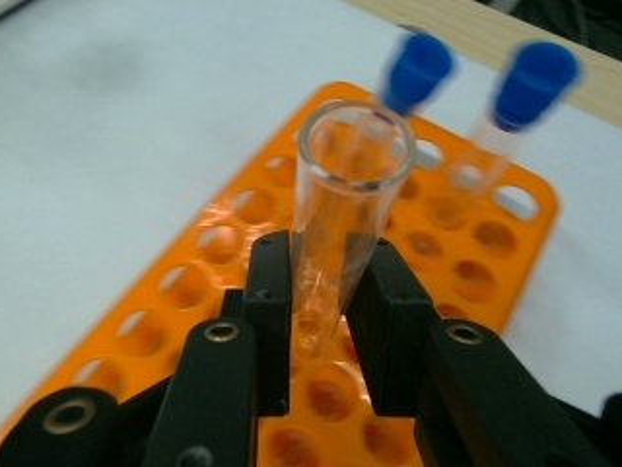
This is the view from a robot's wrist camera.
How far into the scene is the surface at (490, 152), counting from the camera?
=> 19.3 cm
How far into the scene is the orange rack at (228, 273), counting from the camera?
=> 16.2 cm
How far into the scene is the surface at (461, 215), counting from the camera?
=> 18.4 cm
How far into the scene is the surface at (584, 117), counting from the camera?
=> 28.2 cm
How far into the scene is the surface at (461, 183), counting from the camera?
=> 19.1 cm
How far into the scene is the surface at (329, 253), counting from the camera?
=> 7.1 cm
